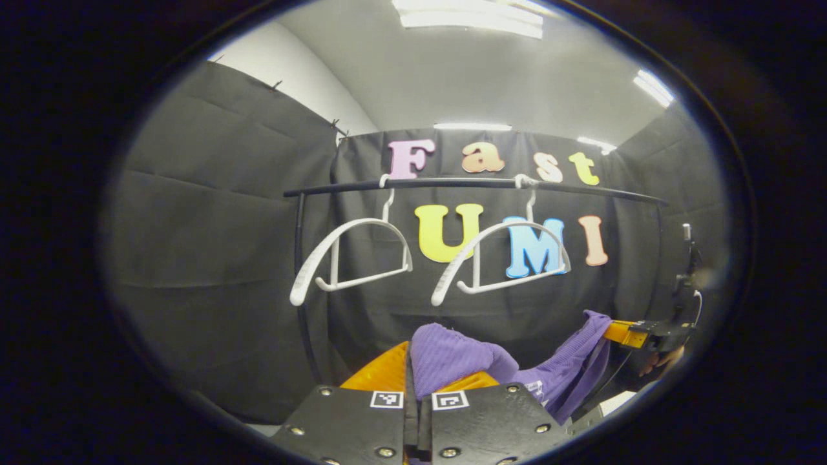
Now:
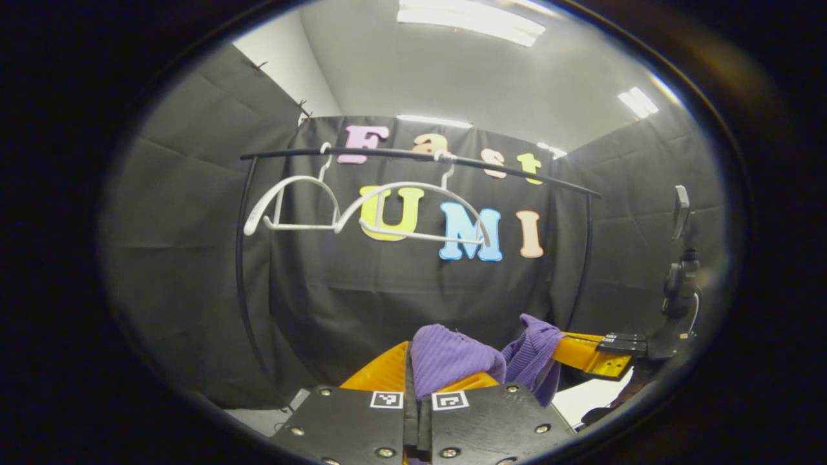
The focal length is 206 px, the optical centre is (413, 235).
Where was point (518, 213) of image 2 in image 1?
[580, 219]
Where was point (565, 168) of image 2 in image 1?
[616, 164]
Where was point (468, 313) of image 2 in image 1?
[537, 330]
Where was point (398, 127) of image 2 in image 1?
[443, 138]
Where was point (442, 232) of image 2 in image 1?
[507, 250]
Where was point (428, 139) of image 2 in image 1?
[476, 149]
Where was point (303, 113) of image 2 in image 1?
[340, 133]
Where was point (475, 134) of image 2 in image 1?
[523, 138]
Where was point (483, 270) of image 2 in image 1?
[551, 284]
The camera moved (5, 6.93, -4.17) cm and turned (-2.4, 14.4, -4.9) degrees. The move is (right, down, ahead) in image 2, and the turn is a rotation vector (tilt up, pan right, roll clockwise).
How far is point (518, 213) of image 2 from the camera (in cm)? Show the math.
Same point in image 1: (580, 219)
Lens distortion: too large to triangulate
Depth ≈ 94.7 cm
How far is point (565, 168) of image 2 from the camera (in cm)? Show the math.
Same point in image 1: (616, 164)
Lens distortion: too large to triangulate
Depth ≈ 94.7 cm
